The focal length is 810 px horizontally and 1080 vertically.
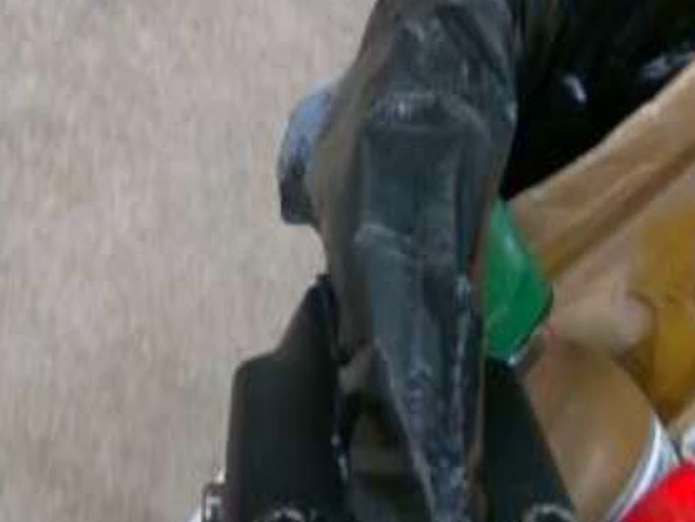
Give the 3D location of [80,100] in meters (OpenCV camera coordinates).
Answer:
(-0.208, -0.094, 0.628)

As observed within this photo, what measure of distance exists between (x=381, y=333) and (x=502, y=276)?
0.056m

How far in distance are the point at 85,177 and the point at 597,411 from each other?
511 millimetres

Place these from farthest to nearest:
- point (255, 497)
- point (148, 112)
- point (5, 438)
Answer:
point (148, 112)
point (5, 438)
point (255, 497)

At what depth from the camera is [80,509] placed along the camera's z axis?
1.580 ft

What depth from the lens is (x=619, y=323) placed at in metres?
0.174

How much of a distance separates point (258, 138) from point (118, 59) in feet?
0.421

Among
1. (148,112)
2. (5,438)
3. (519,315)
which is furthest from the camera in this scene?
(148,112)

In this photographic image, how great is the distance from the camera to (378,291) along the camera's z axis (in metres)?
0.094

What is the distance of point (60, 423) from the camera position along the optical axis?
0.499m

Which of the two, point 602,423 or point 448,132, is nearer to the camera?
point 448,132

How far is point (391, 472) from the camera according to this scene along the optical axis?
0.091 m

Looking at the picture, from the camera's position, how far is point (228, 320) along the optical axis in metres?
0.608

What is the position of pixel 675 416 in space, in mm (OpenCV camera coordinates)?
(69, 25, 174)

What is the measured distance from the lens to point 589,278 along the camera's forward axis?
0.560 ft

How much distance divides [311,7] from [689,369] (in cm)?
71.5

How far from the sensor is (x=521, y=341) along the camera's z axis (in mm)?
147

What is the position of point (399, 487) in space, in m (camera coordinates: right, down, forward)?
(0.006, 0.019, 0.090)

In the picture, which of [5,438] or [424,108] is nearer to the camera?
[424,108]

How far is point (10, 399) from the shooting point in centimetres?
48.9

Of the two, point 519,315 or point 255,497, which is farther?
point 519,315

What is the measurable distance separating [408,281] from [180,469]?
1.521ft

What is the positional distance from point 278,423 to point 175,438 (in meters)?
0.454
